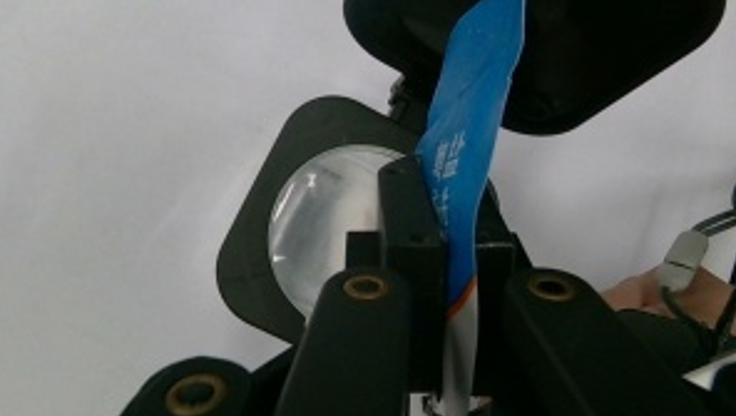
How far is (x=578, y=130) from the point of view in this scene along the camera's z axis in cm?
26.8

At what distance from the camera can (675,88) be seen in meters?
0.280

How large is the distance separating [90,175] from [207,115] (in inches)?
2.13

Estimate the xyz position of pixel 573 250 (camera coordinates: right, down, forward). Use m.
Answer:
(0.101, 0.021, 0.264)

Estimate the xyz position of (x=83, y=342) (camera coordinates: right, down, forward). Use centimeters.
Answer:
(-11.6, 5.5, 22.1)

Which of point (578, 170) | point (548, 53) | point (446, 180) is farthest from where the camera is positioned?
point (578, 170)

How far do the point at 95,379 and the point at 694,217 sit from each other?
0.962ft

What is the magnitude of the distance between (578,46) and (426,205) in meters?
0.062

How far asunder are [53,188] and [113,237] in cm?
3.2

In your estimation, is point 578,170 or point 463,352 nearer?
point 463,352

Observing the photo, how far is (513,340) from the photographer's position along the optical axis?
0.073 metres

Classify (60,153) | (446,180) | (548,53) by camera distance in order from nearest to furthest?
1. (446,180)
2. (548,53)
3. (60,153)

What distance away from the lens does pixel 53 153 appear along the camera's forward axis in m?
0.223

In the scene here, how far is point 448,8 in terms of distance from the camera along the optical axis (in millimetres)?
133

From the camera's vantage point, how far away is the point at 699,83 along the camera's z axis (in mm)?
283

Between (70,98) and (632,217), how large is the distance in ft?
0.878

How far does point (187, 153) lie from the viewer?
0.233 metres

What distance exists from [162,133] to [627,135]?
225 mm

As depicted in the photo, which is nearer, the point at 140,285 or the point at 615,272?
the point at 140,285

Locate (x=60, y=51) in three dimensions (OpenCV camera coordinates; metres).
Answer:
(-0.130, -0.066, 0.226)

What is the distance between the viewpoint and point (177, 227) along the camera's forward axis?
230 millimetres

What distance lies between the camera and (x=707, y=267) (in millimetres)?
278

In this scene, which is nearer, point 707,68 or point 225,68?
point 225,68
